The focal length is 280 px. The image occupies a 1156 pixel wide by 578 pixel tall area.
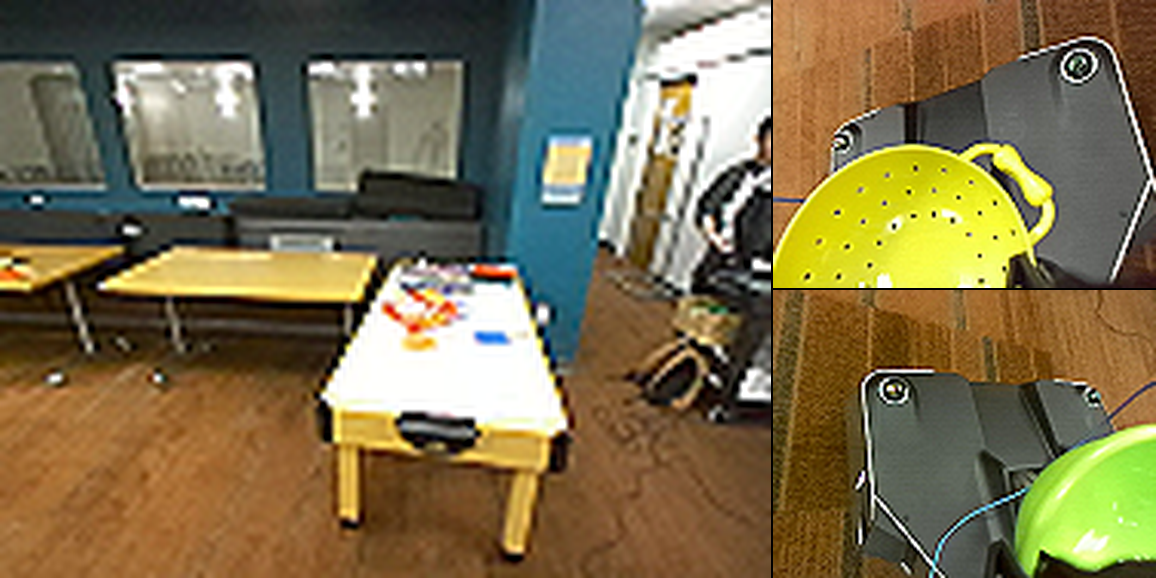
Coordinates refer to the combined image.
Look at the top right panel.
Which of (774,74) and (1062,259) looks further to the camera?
(774,74)

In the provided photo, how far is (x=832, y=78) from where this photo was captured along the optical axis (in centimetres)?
113.3

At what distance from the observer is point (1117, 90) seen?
0.401m

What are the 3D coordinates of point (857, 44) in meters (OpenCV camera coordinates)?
(-0.404, -0.379, 1.088)

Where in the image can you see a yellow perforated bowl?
[906, 231]

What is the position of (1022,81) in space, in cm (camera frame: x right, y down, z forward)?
(10.0, -10.7, 46.6)

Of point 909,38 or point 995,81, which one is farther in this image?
point 909,38

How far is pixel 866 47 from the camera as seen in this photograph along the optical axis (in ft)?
3.494

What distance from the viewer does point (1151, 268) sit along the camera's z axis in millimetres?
584

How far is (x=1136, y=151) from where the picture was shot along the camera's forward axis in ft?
1.220

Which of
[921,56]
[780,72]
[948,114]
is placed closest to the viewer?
[948,114]

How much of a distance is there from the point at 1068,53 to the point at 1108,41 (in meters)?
0.313

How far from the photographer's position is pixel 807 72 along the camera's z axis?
3.959ft

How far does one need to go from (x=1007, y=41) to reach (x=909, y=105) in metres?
0.369

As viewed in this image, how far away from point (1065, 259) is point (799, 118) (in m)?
1.193

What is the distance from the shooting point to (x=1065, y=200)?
0.414 metres

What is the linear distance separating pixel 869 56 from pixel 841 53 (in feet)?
0.489

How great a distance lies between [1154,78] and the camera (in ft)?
2.015
